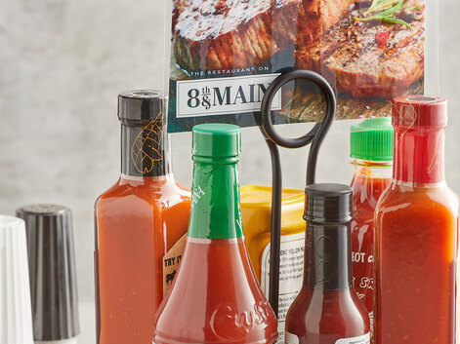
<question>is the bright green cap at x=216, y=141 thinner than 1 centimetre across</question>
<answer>No</answer>
